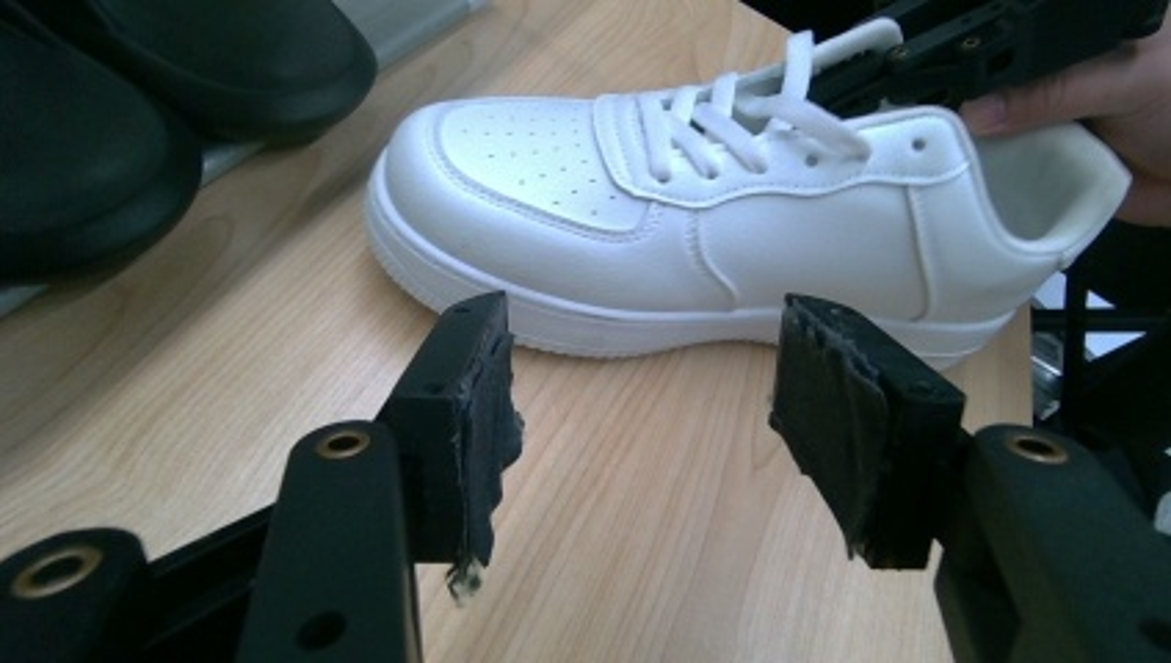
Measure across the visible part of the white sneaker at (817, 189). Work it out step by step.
Real size: about 25.4 cm
Edges: (374, 176), (1120, 199)
Apparent size = sqrt((1120 - 374)^2 + (199 - 176)^2) = 746 px
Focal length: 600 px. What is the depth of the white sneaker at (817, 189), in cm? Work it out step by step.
Depth = focal length * real size / apparent size = 600 * 25.4 / 746 = 20.4 cm
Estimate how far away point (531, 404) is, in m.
0.221
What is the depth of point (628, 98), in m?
0.222
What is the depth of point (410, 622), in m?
0.050
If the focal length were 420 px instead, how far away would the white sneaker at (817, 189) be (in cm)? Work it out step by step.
Depth = focal length * real size / apparent size = 420 * 25.4 / 746 = 14.3 cm
